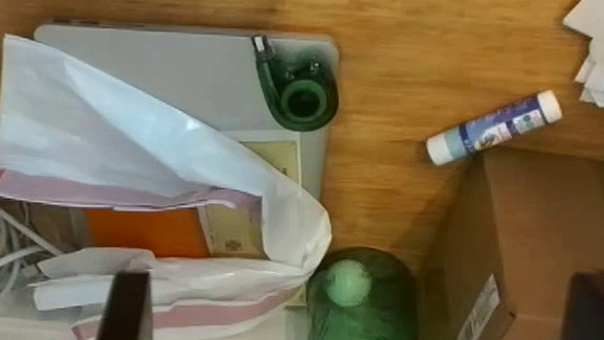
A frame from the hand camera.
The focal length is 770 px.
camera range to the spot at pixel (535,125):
57 centimeters
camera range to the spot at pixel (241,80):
56 centimeters
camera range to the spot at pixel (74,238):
65 centimeters
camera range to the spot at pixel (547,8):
53 centimeters
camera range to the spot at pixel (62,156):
60 centimeters
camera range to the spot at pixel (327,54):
54 centimeters
